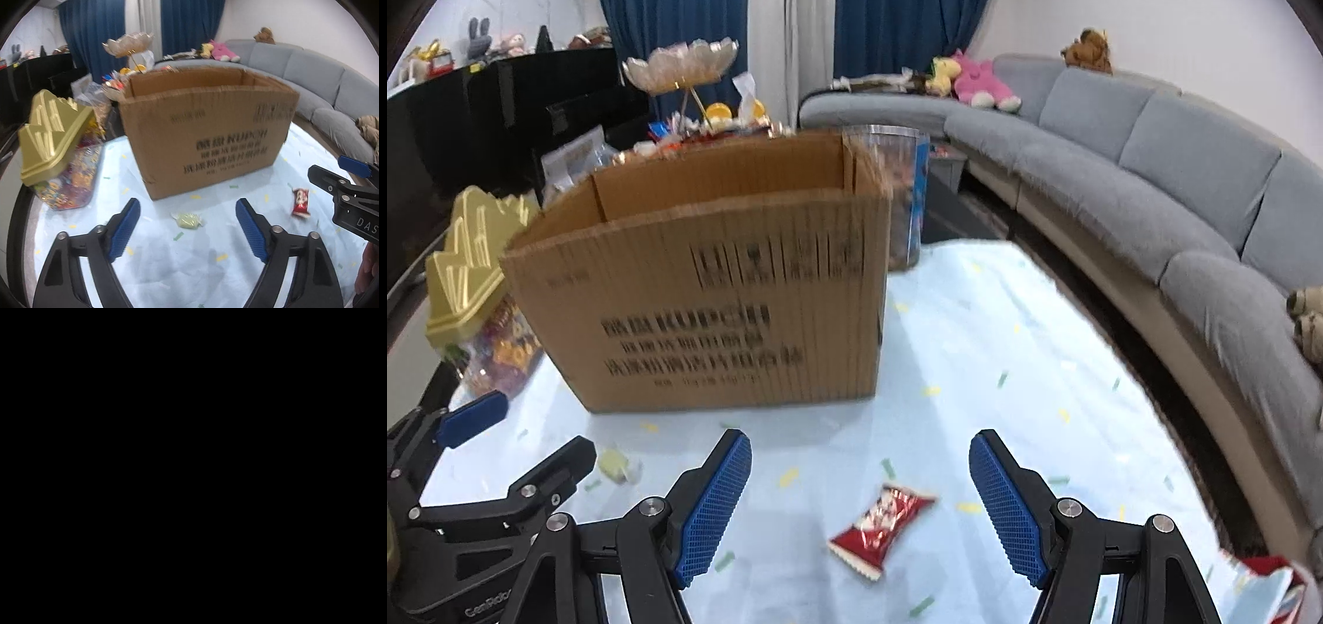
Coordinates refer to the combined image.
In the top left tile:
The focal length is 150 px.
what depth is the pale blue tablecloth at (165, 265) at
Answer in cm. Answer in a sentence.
The camera is 13.7 cm from the pale blue tablecloth at (165, 265).
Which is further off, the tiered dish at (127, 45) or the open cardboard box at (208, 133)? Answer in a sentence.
The tiered dish sits farther back.
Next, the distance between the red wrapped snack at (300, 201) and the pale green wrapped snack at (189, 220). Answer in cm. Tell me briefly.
Roughly 17.0 cm.
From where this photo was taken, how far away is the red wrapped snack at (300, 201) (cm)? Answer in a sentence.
That's 16.6 cm.
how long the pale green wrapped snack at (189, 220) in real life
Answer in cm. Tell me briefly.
3.5 cm, roughly.
